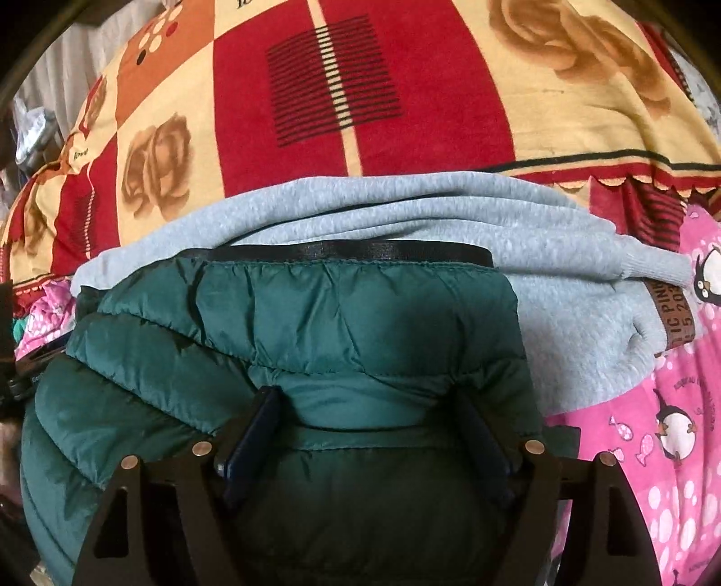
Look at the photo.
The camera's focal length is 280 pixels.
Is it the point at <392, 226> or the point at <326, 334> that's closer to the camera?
the point at <326, 334>
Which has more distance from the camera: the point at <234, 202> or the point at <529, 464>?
the point at <234, 202>
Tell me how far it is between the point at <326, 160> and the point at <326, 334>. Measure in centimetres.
about 17.8cm
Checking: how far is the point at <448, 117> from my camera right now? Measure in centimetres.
about 17.1cm
